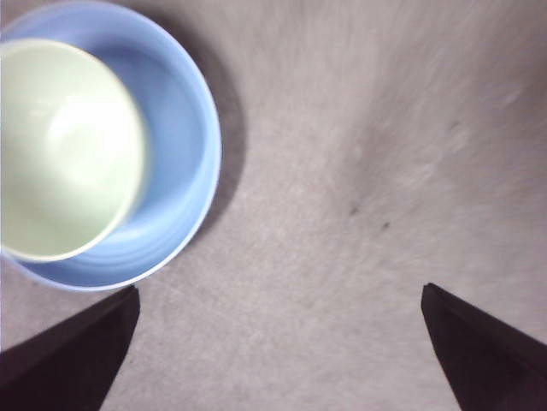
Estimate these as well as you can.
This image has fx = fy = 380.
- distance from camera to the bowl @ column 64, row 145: 0.292m
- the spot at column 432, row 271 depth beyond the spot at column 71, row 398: 0.180m
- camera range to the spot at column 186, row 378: 0.293m
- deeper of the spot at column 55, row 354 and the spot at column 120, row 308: The spot at column 120, row 308
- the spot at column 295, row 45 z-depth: 0.276m
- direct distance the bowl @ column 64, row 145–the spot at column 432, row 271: 0.284m
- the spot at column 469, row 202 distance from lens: 0.265m
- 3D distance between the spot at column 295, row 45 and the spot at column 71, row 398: 0.252m
